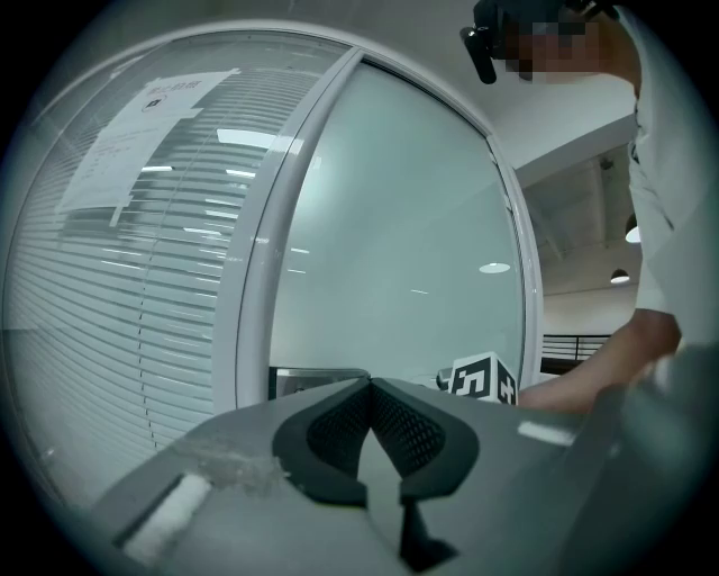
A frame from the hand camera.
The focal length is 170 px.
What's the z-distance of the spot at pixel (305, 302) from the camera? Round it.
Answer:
Estimated at 26 cm.
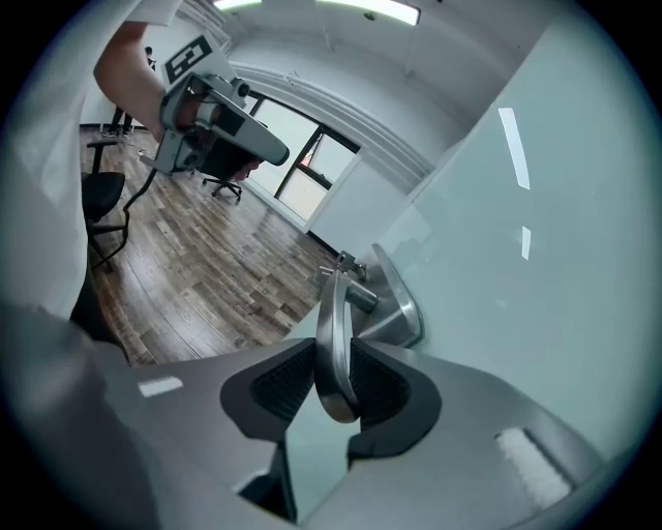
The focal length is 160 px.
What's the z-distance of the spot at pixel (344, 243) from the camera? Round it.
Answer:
Estimated at 247 cm.
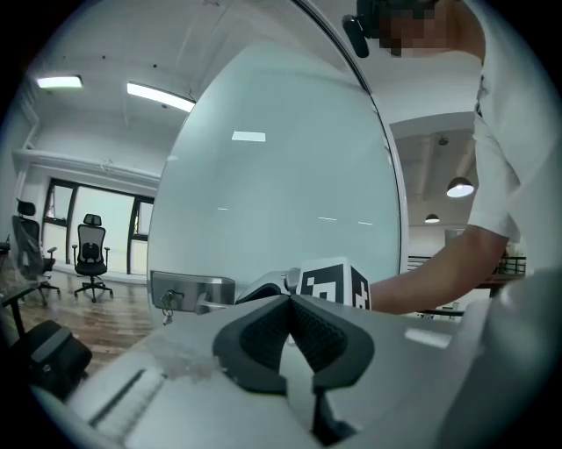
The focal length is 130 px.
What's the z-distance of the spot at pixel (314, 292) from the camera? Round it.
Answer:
Estimated at 12 cm.
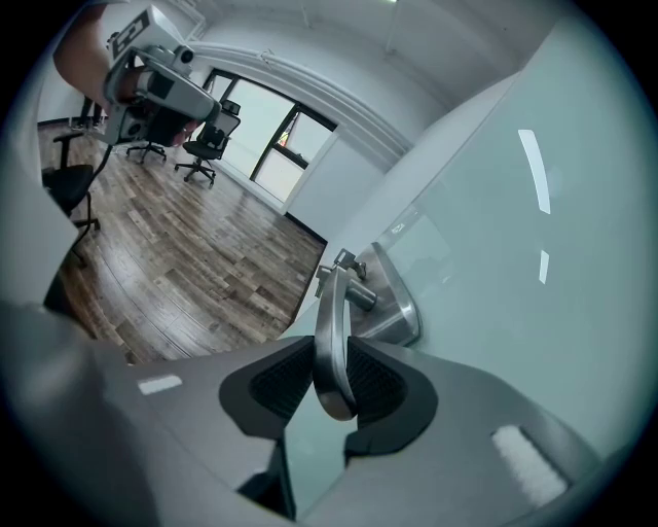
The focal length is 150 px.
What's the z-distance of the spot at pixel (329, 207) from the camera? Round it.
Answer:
Estimated at 227 cm.
